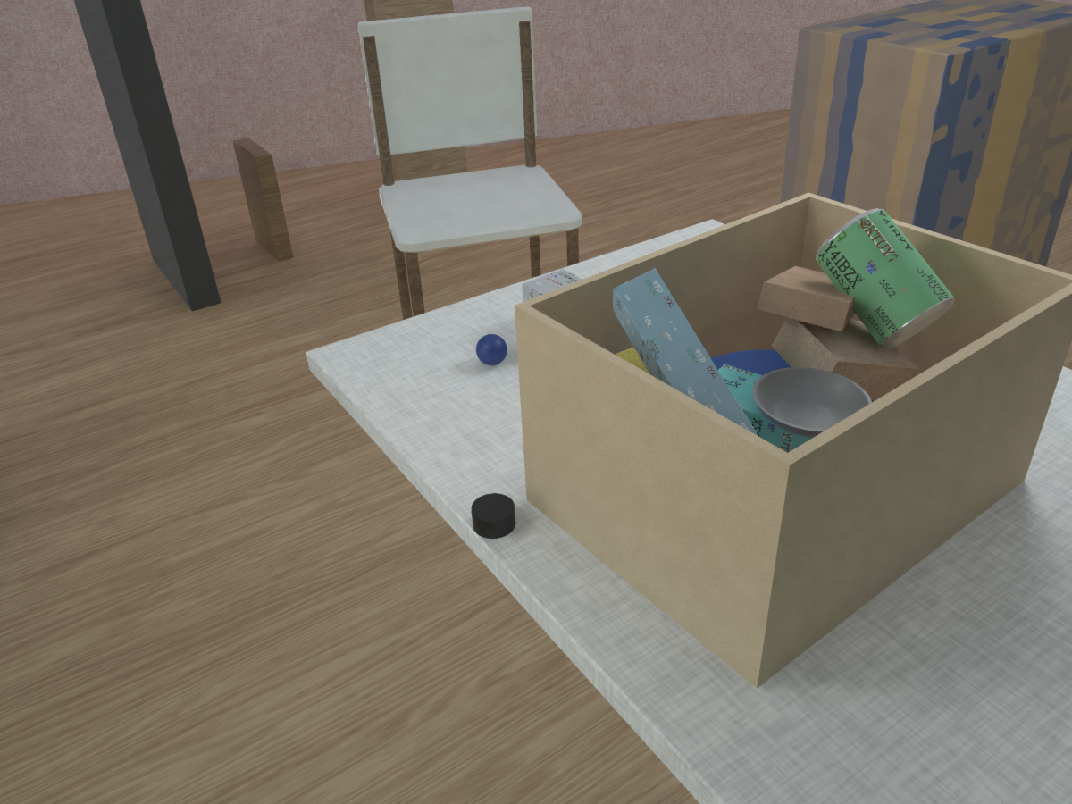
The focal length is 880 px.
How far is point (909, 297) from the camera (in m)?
0.763
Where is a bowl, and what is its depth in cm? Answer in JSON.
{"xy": [808, 399], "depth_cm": 75.9}
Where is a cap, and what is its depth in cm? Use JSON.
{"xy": [493, 515], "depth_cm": 83.7}
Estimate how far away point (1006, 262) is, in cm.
80.5
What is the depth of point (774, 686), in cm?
68.7
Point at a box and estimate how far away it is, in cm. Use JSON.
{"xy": [807, 298], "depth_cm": 77.2}
